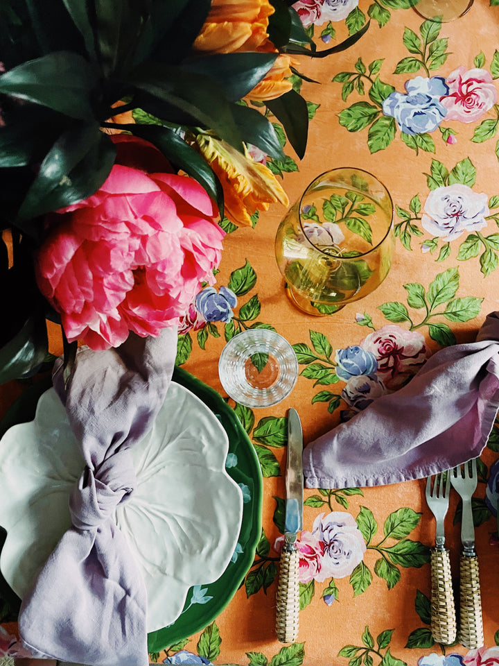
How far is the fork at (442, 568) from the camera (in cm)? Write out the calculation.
Edge pixels: (437, 474), (443, 644)
Physical size across the view ≈ 18.6 cm
Size in pixels = √((443 - 437)² + (644 - 474)²) = 170 px
Focal length ≈ 570 px
Depth = focal length × physical size / size in pixels = 570 × 18.6 / 170 = 62.4 cm
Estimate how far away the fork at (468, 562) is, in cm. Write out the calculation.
Edge pixels: (462, 464), (474, 649)
Physical size across the view ≈ 20.2 cm
Size in pixels = √((474 - 462)² + (649 - 464)²) = 185 px
Depth = focal length × physical size / size in pixels = 570 × 20.2 / 185 = 62.2 cm
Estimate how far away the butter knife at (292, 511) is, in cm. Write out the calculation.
Edge pixels: (295, 409), (286, 642)
Physical size across the view ≈ 25.2 cm
Size in pixels = √((295 - 286)² + (642 - 409)²) = 233 px
Depth = focal length × physical size / size in pixels = 570 × 25.2 / 233 = 61.6 cm
